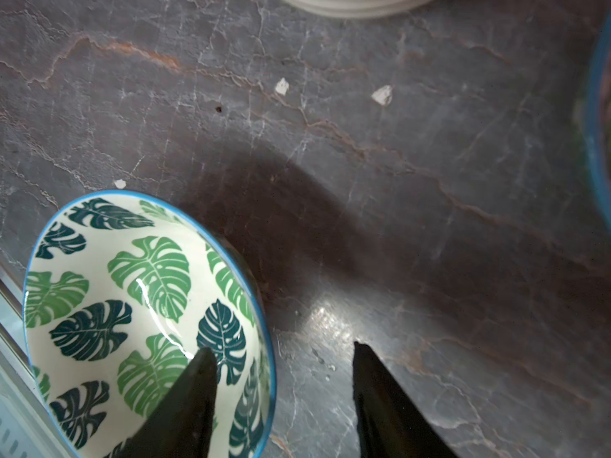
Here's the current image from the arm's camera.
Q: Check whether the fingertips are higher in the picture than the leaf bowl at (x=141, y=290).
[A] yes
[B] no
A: [B]
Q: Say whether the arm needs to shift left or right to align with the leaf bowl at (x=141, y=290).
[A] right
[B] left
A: [B]
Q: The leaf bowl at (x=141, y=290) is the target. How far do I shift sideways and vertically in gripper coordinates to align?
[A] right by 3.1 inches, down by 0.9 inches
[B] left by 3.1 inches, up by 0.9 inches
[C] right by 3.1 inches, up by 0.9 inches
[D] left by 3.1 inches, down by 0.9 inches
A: [D]
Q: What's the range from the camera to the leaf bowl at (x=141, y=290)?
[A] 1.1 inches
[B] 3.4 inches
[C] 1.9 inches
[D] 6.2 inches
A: [D]
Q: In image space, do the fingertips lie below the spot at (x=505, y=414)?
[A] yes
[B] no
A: [B]
